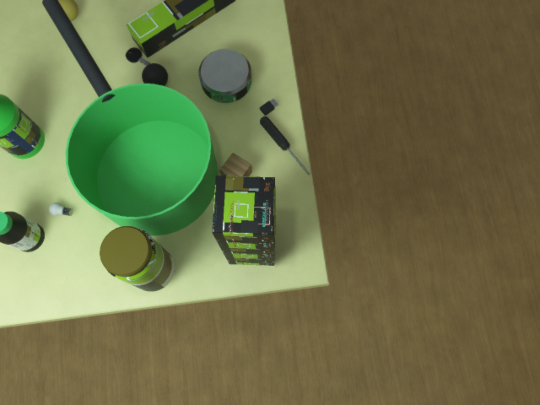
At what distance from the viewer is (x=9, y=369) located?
1.397 m

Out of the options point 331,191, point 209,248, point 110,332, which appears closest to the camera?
point 209,248

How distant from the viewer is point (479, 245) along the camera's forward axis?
1472 millimetres

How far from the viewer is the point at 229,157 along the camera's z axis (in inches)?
31.14

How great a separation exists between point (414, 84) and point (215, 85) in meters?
0.973

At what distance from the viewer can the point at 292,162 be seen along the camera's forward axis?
82.5 centimetres

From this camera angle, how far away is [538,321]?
4.632ft

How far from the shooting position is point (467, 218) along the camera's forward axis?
149.4 cm

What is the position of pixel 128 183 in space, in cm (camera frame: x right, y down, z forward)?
(-22.2, -3.0, 81.4)

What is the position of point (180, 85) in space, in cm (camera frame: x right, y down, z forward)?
(-14.9, -19.5, 86.5)

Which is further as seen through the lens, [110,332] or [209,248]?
[110,332]

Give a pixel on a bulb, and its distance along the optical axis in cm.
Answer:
[60,209], 79.0 cm

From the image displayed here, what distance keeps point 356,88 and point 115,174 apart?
998 millimetres

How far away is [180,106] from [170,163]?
0.097 meters

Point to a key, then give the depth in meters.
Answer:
[136, 56], 0.879 meters

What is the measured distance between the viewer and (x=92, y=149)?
789mm

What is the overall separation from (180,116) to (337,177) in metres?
0.802

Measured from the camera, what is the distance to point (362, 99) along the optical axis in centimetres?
160.4
